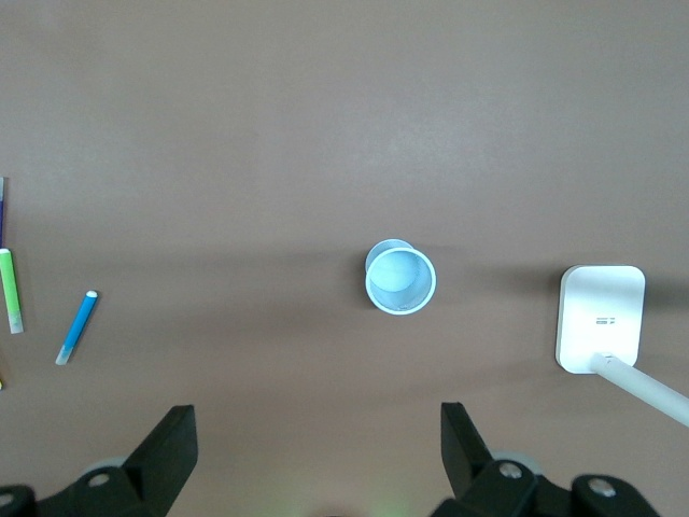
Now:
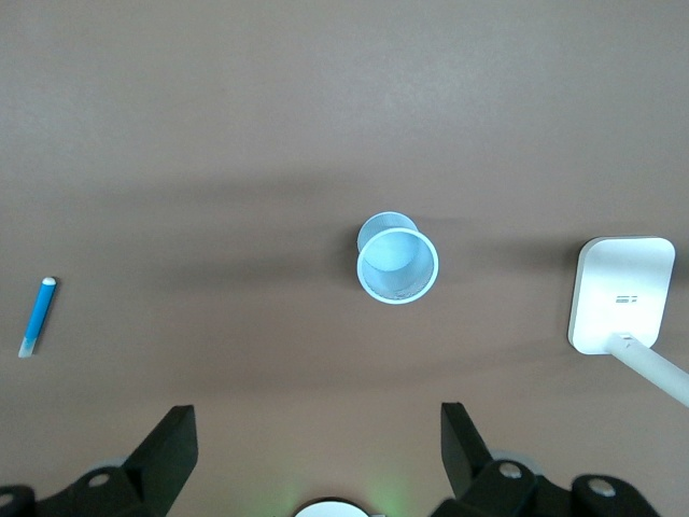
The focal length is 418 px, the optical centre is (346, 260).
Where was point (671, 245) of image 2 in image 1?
[641, 273]
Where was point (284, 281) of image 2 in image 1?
[300, 299]
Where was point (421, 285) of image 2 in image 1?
[421, 299]
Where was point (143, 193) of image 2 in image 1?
[182, 218]
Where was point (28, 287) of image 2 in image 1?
[73, 298]
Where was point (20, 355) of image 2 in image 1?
[57, 363]
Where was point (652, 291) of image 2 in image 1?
[628, 314]
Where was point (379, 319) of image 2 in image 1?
[383, 336]
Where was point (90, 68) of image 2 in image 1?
[150, 115]
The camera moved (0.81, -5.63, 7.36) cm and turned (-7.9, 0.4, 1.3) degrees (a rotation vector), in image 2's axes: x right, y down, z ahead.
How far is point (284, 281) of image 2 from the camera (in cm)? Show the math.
Same point in image 1: (300, 299)
Lens distortion: small
With the camera's turn undone = (300, 299) rotated by (7.9, -0.4, -1.3) degrees = (297, 242)
Disparity in y = 242 - 281 = -39 px
Pixels from centre = 242 - 260 = -18 px
Depth = (focal length * move down - pixels from centre * move ahead) / disparity = (418 * (-5.63) - (-18) * 7.36) / (-39) = (-2353.34 - (-132.48)) / (-39) = -2220.86 / (-39) = 56.9 cm
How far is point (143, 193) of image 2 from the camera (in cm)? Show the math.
Same point in image 1: (182, 218)
Lens distortion: small
With the camera's turn undone = (182, 218) rotated by (7.9, -0.4, -1.3) degrees = (173, 162)
Disparity in y = 162 - 193 = -31 px
Pixels from centre = 162 - 260 = -98 px
Depth = (focal length * move down - pixels from centre * move ahead) / disparity = (418 * (-5.63) - (-98) * 7.36) / (-31) = (-2353.34 - (-721.28)) / (-31) = -1632.06 / (-31) = 52.6 cm
